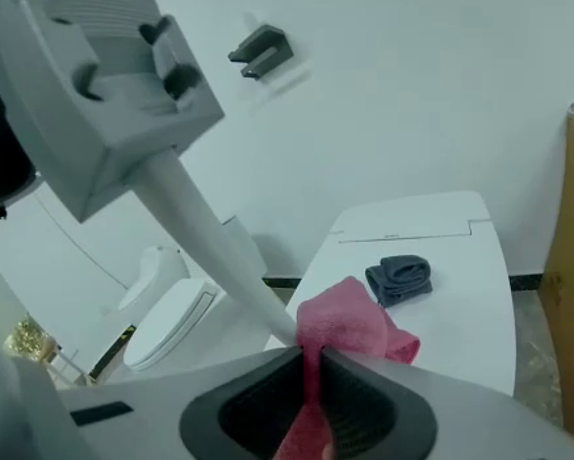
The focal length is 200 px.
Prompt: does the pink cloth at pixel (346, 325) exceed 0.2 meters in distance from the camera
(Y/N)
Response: N

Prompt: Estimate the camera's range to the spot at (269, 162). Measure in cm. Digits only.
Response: 78.1

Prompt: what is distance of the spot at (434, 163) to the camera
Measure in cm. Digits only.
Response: 47.3

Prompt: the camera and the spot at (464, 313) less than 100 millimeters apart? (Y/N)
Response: N

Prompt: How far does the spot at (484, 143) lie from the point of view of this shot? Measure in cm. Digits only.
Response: 36.6

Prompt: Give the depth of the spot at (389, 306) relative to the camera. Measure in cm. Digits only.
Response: 26.2

